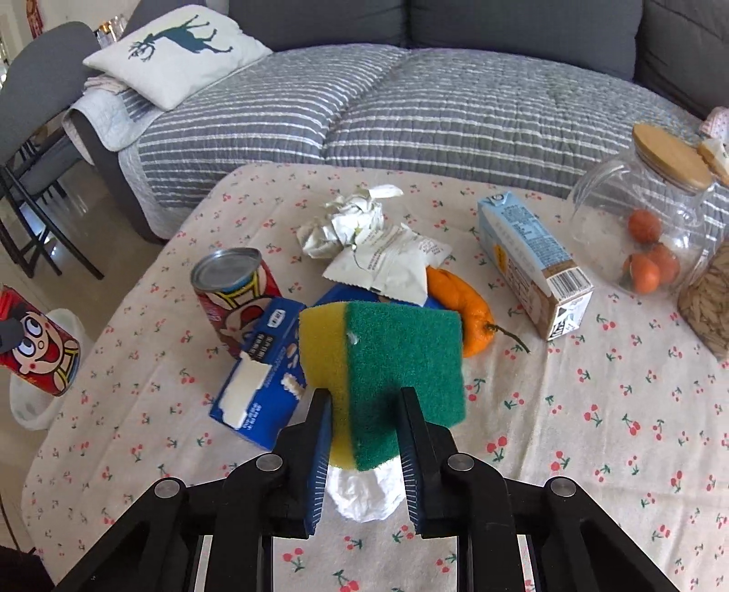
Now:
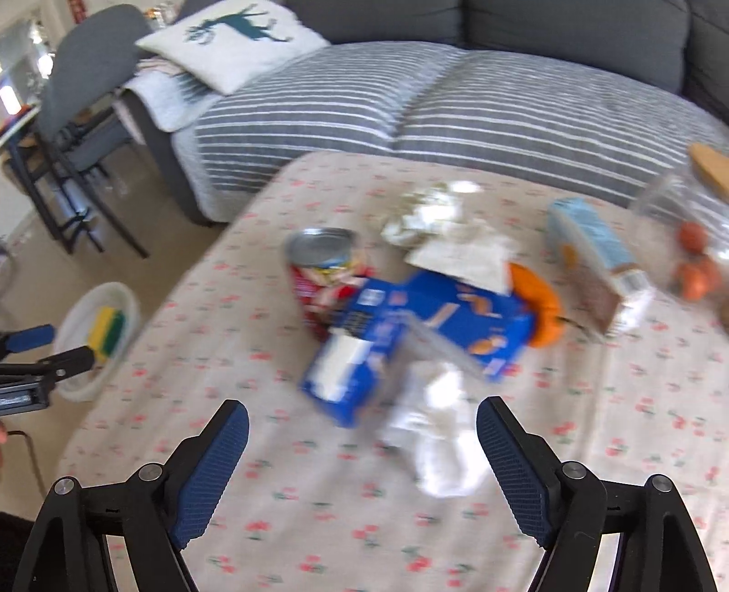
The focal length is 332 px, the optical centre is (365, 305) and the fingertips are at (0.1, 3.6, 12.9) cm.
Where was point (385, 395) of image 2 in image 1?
[298, 416]
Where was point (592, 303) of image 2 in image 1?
[528, 306]
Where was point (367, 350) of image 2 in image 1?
[272, 374]
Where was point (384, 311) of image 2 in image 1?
[289, 331]
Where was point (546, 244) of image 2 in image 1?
[478, 246]
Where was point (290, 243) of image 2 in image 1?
[195, 269]
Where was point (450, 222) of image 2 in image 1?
[368, 230]
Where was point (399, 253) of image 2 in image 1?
[321, 266]
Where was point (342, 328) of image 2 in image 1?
[248, 352]
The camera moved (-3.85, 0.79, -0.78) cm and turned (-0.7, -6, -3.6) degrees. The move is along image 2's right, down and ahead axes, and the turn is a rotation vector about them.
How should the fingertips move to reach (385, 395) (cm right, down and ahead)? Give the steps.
Same point in image 1: (298, 416)
Lens distortion: too large to triangulate
Estimated depth ≈ 23.1 cm
Right of the camera = (x − centre x) × depth ÷ focal length = (385 − 365) × 23.1 ÷ 332 = 1.4 cm
Down from the camera = (y − centre y) × depth ÷ focal length = (395 − 305) × 23.1 ÷ 332 = 6.3 cm
From the fingertips = (right, down, depth) − fingertips = (1.4, 6.3, 23.1) − (0.1, 3.6, 12.9) = (1.3, 2.7, 10.2) cm
Between the fingers? no
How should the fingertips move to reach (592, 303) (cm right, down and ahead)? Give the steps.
Same point in image 1: (528, 306)
Lens distortion: too large to triangulate
Estimated depth ≈ 22.2 cm
Right of the camera ≈ 18.3 cm
Down from the camera ≈ -0.2 cm
From the fingertips = (right, down, depth) − fingertips = (18.3, -0.2, 22.2) − (0.1, 3.6, 12.9) = (18.2, -3.8, 9.3) cm
Between the fingers? no
